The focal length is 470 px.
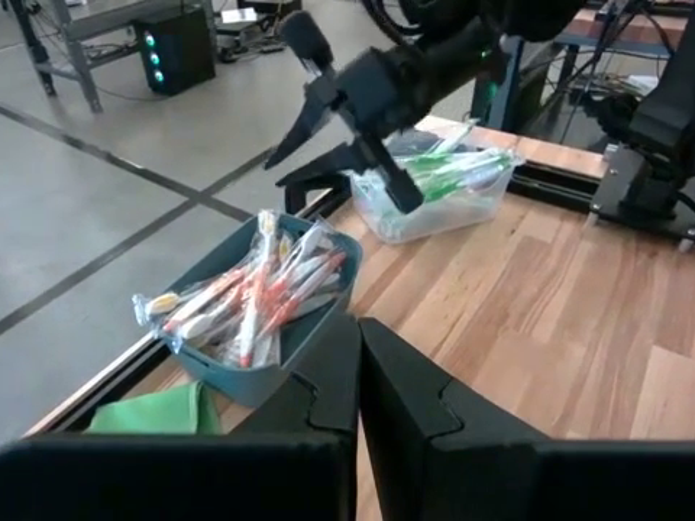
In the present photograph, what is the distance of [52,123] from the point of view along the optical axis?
3181 mm

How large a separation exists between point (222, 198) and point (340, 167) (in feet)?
6.959

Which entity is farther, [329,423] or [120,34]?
[120,34]

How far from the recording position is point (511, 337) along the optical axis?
1.710 feet

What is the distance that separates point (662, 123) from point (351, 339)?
0.628 m

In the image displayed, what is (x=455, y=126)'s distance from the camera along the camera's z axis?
2.882 feet

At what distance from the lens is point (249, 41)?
14.729ft

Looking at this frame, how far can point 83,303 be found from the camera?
179.8 cm

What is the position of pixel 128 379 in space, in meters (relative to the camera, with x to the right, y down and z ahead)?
(-0.224, 0.122, 0.461)

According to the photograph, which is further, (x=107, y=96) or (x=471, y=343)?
(x=107, y=96)

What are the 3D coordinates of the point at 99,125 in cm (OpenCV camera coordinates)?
(-174.6, -95.4, 317.1)

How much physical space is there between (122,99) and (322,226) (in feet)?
11.972

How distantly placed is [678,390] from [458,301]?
0.223 meters

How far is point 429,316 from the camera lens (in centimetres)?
54.6

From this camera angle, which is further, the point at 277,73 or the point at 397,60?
the point at 277,73

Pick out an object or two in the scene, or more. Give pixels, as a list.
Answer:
- blue bin (280,361)

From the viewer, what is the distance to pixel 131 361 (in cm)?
47.3

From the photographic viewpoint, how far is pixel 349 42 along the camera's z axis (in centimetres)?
442.2
